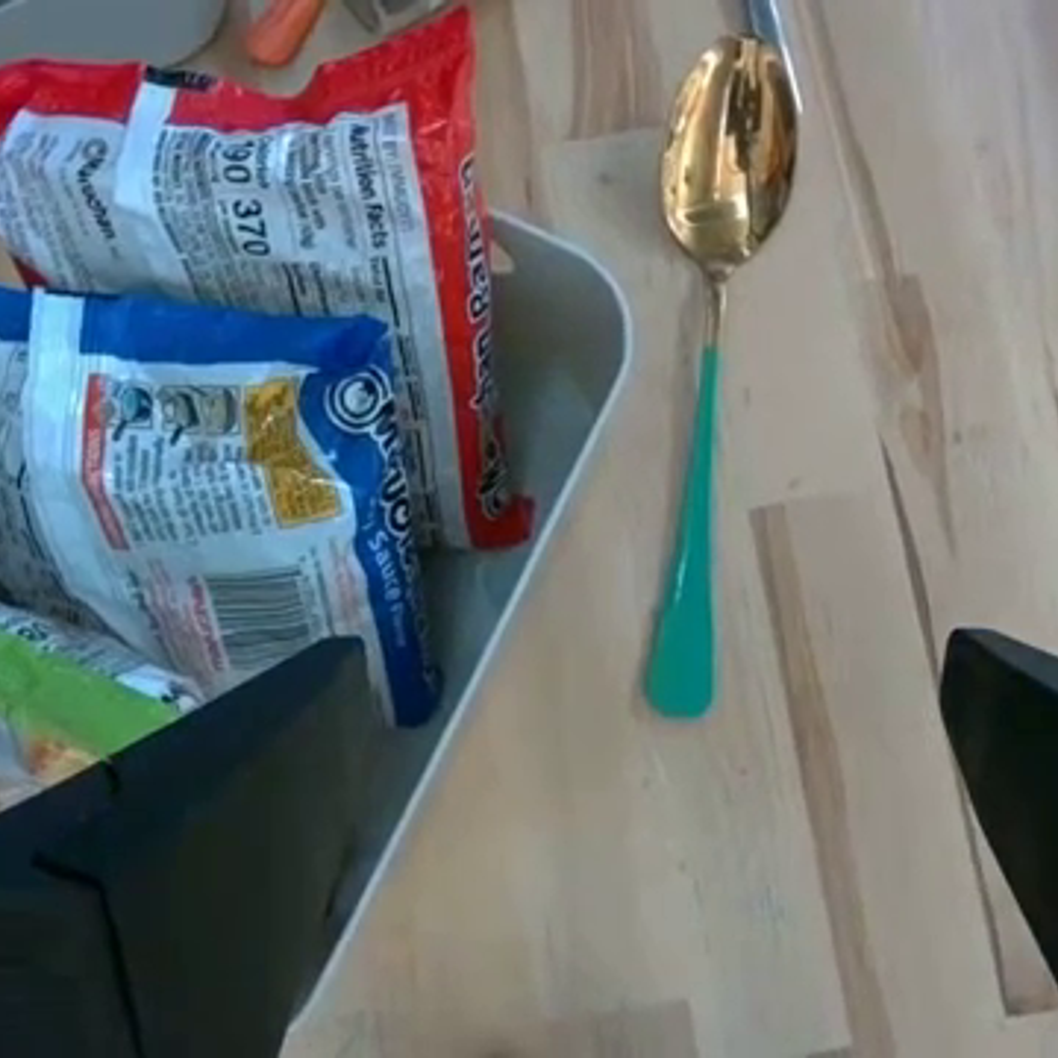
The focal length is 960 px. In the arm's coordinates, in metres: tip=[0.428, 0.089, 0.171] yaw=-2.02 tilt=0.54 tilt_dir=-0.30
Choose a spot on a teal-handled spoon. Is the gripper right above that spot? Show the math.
Teal-handled spoon: pixel (695, 553)
Spot straight below the gripper: (679, 693)
Error right in the image ≈ 0.005 m
Error up in the image ≈ 0.041 m
Image right, in the arm's axes = (cos(yaw), sin(yaw)) = (cos(-2.02), sin(-2.02)) = (-0.434, -0.901)
Image up, in the arm's axes = (-sin(yaw), cos(yaw)) = (0.901, -0.434)
Move = error right * image right + error up * image up = 0.005 * (-0.434, -0.901) + 0.041 * (0.901, -0.434) = (0.035, -0.022) m
Target = tip + move = (0.428, 0.089) + (0.035, -0.022) = (0.463, 0.067) m
Length of the move = sqrt(0.035^2 + (-0.022)^2) = 0.041 m
Lined up (within 0.02 m)? 0.041 >= 0.02, so no
